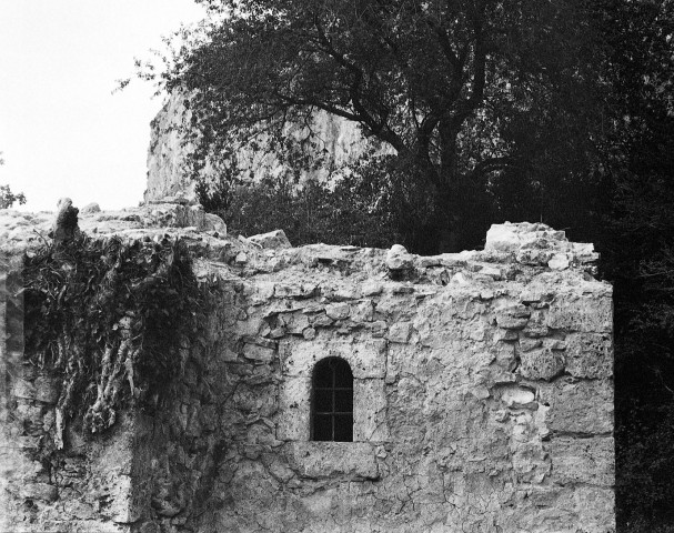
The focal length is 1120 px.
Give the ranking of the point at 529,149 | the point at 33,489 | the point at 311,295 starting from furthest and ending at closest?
the point at 529,149 > the point at 311,295 > the point at 33,489

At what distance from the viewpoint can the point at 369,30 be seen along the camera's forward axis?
18109 mm

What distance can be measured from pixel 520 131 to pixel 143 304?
11442 millimetres

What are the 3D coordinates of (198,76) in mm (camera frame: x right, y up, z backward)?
(-2465, 3382, -19953)

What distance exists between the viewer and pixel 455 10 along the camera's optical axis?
18016 millimetres

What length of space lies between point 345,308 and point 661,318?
21.4 ft

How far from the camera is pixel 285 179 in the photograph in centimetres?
2200

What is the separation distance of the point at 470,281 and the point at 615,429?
19.9 ft

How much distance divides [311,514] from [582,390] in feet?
8.11

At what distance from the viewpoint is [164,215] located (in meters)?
10.3

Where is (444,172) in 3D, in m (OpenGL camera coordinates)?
(1.78, 1.55, -18.59)

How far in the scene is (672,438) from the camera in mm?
14484

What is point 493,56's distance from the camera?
62.4ft

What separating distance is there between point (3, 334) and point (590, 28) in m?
12.7

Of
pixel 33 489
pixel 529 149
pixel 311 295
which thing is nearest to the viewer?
pixel 33 489

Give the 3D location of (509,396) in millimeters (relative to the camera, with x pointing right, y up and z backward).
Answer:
(1435, -1088, -9367)

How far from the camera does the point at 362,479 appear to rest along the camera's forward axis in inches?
367

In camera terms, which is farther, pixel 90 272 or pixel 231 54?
pixel 231 54

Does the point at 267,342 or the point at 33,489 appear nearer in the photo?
the point at 33,489

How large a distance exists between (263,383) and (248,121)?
10684 mm

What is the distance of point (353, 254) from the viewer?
1000 centimetres

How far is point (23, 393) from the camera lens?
8234mm
